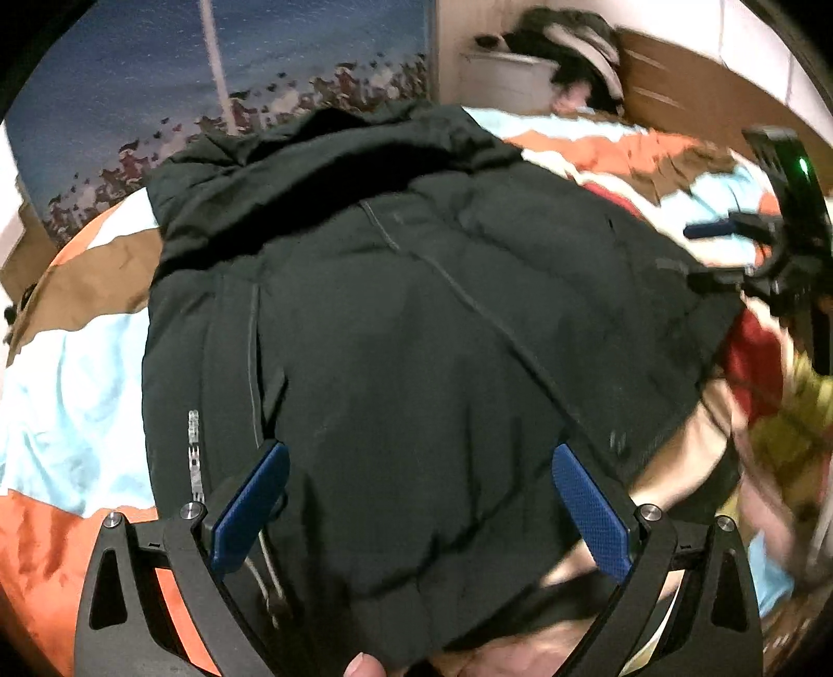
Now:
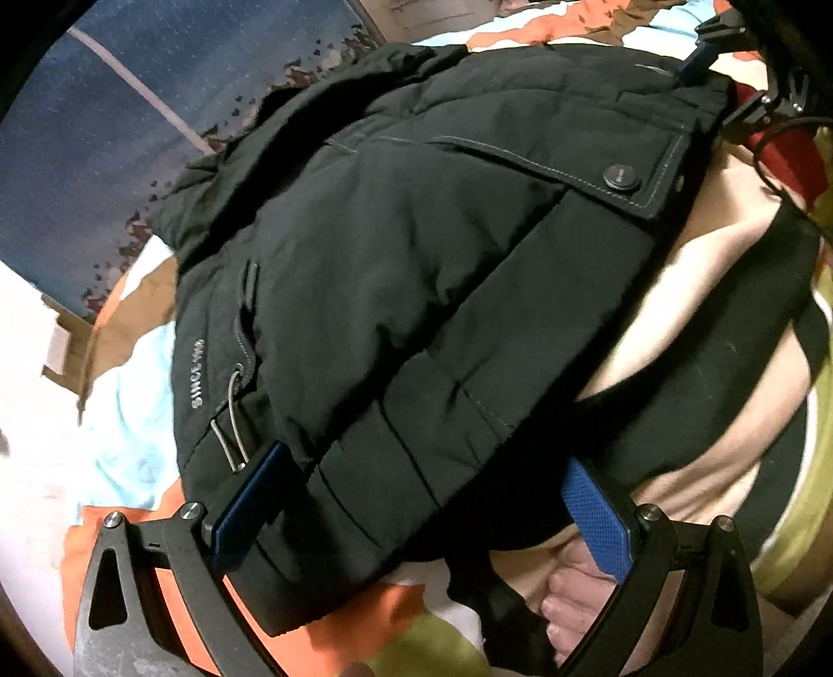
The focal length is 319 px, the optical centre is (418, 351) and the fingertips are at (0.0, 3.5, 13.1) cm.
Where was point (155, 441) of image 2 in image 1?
[92, 443]
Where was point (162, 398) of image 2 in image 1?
[107, 399]
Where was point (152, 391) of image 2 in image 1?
[98, 386]
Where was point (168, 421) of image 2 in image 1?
[112, 428]
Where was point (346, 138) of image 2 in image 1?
[384, 212]
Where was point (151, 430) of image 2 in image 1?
[90, 428]
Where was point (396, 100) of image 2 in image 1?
[446, 195]
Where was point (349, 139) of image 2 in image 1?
[387, 217]
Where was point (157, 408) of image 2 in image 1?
[100, 407]
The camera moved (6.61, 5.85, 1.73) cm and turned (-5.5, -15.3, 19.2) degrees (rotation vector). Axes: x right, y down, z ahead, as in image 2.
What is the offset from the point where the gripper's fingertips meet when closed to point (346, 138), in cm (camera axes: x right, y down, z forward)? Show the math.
Match in image 1: (384, 212)
Lens distortion: too large to triangulate
Depth ≈ 22.8 cm
Right of the camera ≈ -6.3 cm
Down from the camera ≈ -18.6 cm
From the fingertips = (right, down, depth) − fingertips = (-6.3, -18.6, 22.8) − (0.0, 3.5, 13.1) = (-6.3, -22.1, 9.7) cm
Between the fingers? no
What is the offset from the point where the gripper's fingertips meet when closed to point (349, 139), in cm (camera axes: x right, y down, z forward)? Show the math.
Match in image 1: (387, 217)
Lens distortion: too large to triangulate
Depth ≈ 22.3 cm
Right of the camera ≈ -5.9 cm
Down from the camera ≈ -18.0 cm
From the fingertips = (right, down, depth) − fingertips = (-5.9, -18.0, 22.3) − (0.0, 3.5, 13.1) = (-5.9, -21.5, 9.2) cm
Between the fingers? no
